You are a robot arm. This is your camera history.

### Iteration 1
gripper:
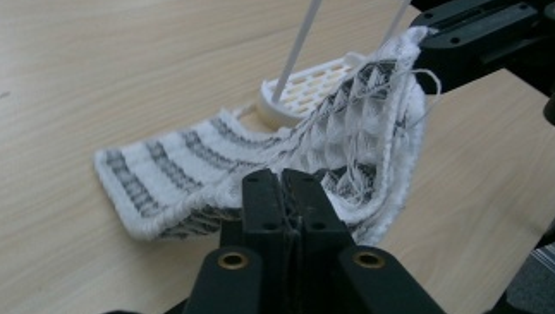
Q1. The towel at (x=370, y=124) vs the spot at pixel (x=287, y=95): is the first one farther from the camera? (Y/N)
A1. N


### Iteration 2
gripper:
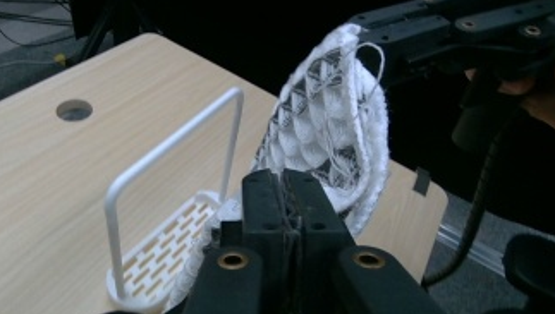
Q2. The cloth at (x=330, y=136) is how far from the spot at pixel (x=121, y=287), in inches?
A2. 10.3

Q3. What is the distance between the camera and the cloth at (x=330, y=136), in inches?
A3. 5.9

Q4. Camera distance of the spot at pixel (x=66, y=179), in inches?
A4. 17.2

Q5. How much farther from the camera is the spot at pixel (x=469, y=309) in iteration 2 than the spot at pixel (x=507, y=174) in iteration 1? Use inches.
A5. 32.4


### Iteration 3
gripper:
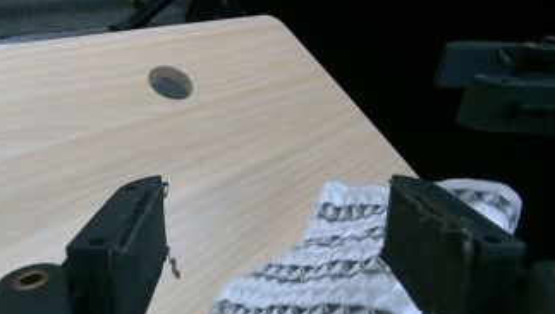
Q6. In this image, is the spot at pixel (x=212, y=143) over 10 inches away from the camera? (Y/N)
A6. Y

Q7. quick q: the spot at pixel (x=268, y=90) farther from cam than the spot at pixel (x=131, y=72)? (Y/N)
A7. Y


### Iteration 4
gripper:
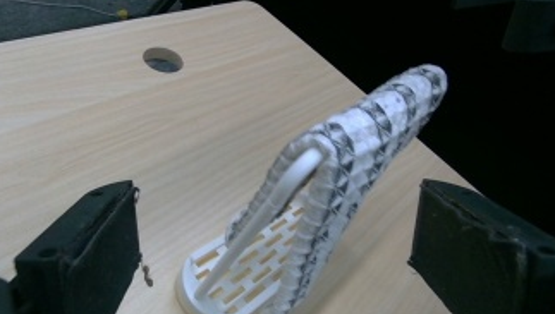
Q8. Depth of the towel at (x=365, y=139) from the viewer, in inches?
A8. 6.7

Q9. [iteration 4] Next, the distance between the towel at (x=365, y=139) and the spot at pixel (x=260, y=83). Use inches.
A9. 13.8

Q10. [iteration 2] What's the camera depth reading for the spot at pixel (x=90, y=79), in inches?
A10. 22.5

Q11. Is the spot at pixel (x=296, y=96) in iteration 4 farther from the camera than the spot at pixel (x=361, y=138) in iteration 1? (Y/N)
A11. Y

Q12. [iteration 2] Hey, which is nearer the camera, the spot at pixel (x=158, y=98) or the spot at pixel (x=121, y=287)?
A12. spot at pixel (x=121, y=287)

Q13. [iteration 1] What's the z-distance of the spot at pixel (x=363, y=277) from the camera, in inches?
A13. 2.2

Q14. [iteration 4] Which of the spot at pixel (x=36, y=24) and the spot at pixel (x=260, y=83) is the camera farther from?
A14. spot at pixel (x=36, y=24)

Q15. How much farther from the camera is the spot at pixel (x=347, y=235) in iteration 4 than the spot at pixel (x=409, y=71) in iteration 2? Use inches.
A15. 9.3

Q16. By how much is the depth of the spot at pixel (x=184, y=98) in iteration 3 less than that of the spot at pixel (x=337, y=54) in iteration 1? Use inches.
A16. 3.6

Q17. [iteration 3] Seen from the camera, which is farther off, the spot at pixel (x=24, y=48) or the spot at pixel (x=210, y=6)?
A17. spot at pixel (x=210, y=6)

